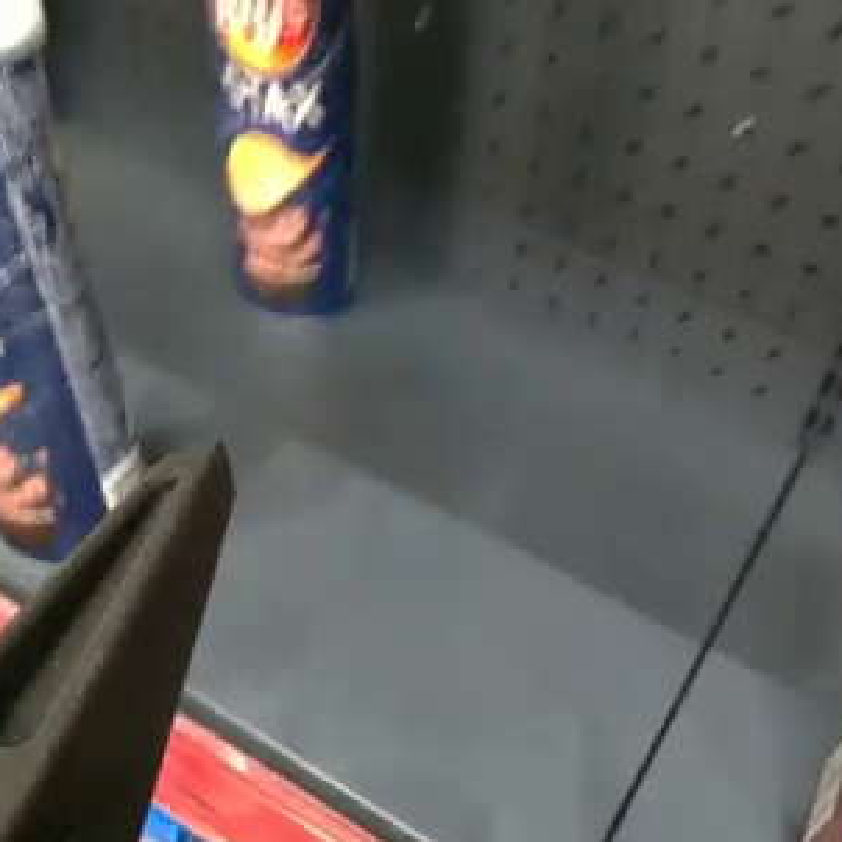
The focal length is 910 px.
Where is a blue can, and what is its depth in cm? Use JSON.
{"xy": [299, 110], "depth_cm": 41.3}
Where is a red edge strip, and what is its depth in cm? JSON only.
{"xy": [227, 795], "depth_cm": 33.0}
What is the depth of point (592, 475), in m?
0.431
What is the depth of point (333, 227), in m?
0.463
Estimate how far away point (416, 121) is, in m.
0.495
